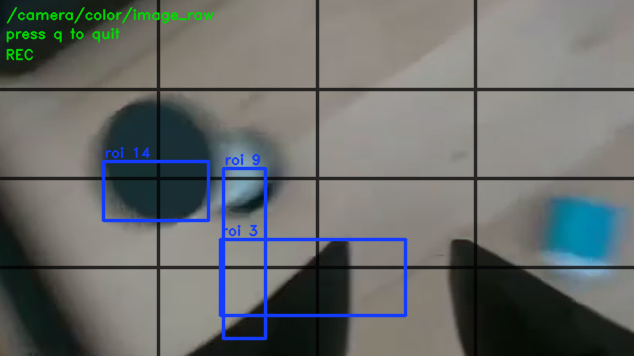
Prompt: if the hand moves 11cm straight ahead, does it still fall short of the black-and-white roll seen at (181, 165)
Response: No

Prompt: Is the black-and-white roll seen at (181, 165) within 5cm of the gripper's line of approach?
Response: No

